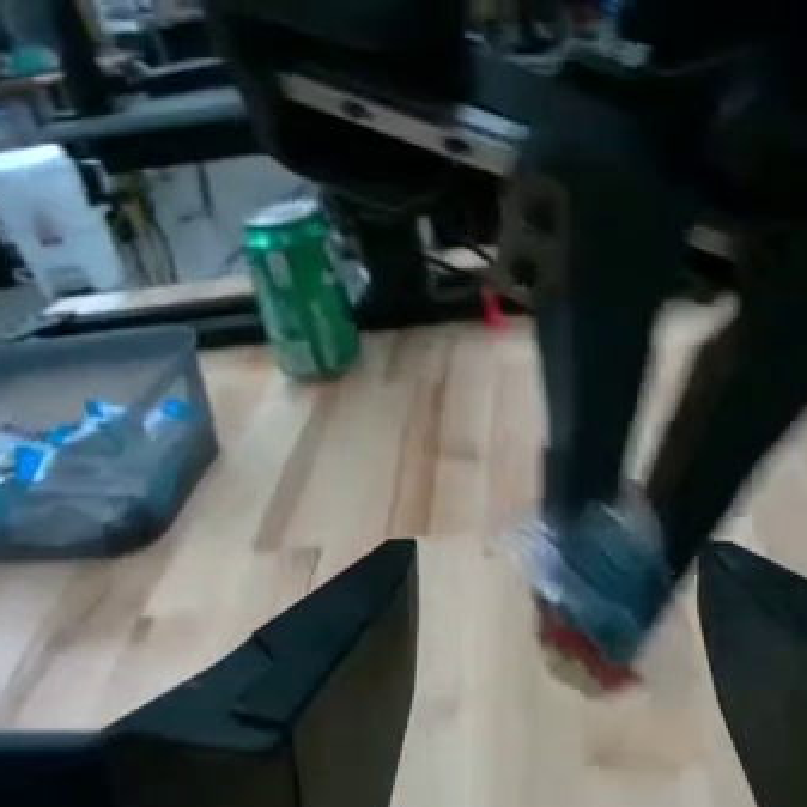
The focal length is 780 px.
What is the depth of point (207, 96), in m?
1.00
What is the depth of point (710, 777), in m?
0.28
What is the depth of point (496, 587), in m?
0.38
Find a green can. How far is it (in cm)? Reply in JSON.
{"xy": [288, 240], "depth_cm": 53.0}
